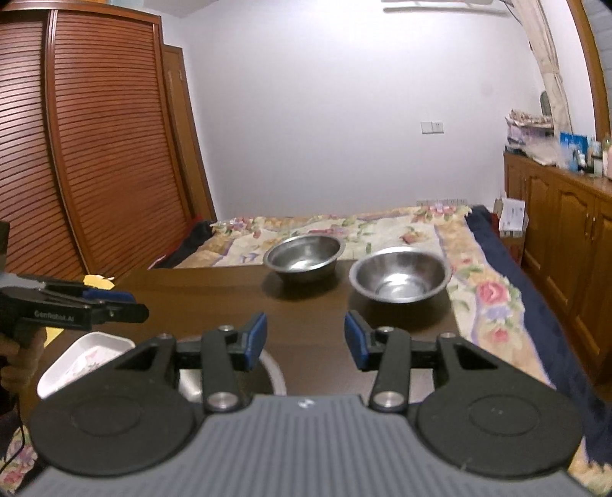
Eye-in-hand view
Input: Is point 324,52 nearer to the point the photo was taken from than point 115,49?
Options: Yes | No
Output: No
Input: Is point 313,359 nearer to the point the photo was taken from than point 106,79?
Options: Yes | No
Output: Yes
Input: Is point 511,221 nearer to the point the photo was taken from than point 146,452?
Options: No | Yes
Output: No
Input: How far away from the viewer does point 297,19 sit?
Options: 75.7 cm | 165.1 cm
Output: 165.1 cm
